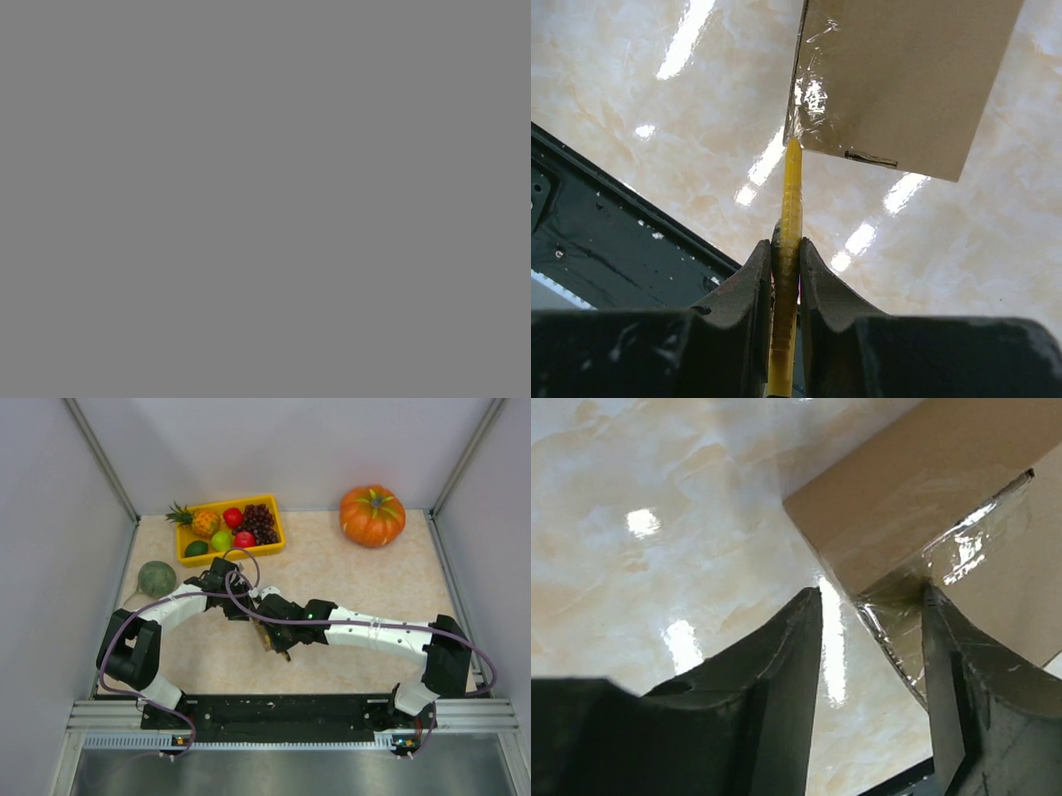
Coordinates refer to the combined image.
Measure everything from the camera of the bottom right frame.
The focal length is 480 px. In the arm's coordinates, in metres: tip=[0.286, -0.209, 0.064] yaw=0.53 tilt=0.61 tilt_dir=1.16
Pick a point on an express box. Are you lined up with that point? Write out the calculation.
Express box: pixel (959, 487)
Where the gripper would land if lowered vertically: (869, 599)
Offset right in the picture ≈ 0.032 m
Offset up in the picture ≈ 0.030 m
Picture right, in the arm's axes = (cos(yaw), sin(yaw)) = (cos(0.53), sin(0.53)) = (0.863, 0.506)
Picture up, in the arm's axes = (-sin(yaw), cos(yaw)) = (-0.506, 0.863)
Move = offset right * picture right + offset up * picture up = 0.032 * (0.863, 0.506) + 0.030 * (-0.506, 0.863) = (0.012, 0.042) m
Target = tip + move = (0.286, -0.209) + (0.012, 0.042) = (0.298, -0.167) m
Length of the move = sqrt(0.012^2 + 0.042^2) = 0.044 m
Lined up (within 0.02 m)? 0.044 >= 0.02, so no
